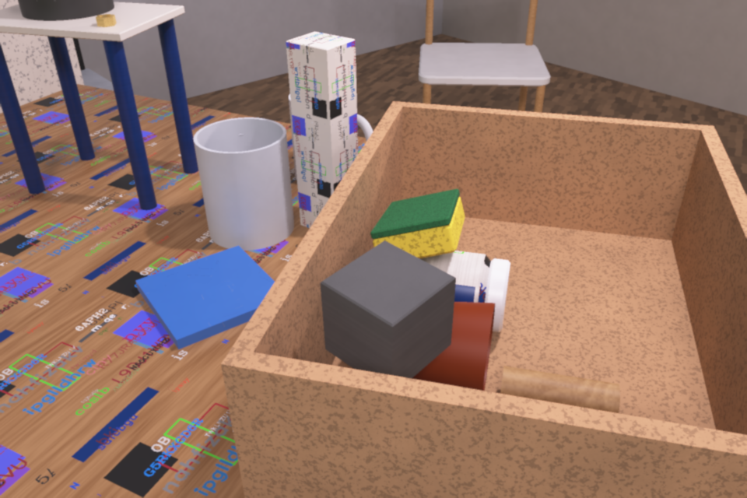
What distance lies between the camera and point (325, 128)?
61.5cm

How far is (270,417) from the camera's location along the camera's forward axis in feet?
1.165

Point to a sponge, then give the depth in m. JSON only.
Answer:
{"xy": [422, 224], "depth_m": 0.481}

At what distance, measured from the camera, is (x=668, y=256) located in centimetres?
63.6

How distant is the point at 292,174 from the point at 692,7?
3.017m

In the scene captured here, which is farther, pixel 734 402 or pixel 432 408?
pixel 734 402

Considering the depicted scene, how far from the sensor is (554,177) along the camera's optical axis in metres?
0.656

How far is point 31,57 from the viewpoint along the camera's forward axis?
101.3 cm

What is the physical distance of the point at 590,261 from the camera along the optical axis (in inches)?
24.82

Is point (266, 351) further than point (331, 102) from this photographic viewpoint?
No

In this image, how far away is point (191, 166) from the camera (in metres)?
0.803

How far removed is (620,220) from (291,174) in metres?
0.378

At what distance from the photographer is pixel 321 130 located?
619 mm

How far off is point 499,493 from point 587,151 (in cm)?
39.1

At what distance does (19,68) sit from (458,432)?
37.71 inches

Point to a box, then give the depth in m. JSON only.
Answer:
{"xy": [322, 116], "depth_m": 0.610}

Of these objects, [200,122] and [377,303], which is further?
[200,122]

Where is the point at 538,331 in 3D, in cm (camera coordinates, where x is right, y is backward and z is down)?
(13.6, -54.4, 6.7)

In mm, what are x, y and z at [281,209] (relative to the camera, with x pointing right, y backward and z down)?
(-91, -656, -39)
